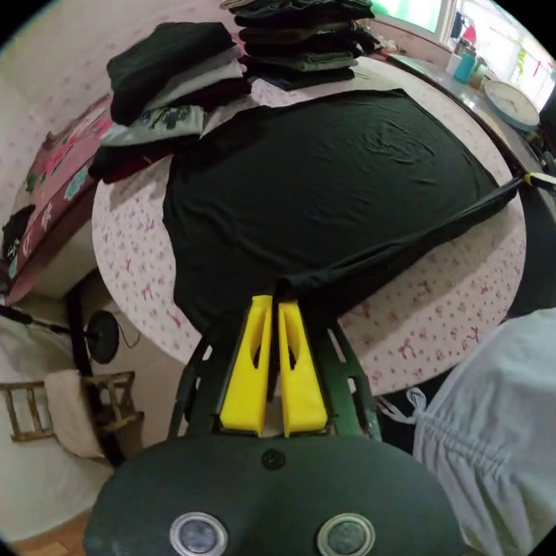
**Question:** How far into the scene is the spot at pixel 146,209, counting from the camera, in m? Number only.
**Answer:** 0.371

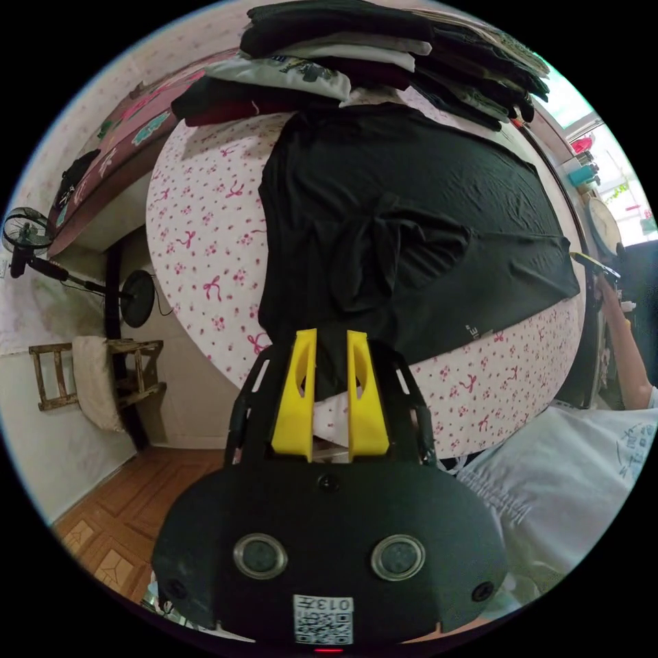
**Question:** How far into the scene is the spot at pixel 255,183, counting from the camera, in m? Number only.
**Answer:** 0.198

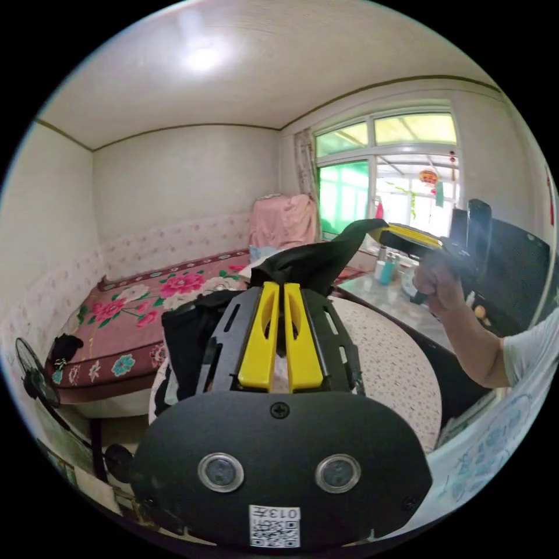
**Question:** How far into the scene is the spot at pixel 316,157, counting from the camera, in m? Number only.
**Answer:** 1.873

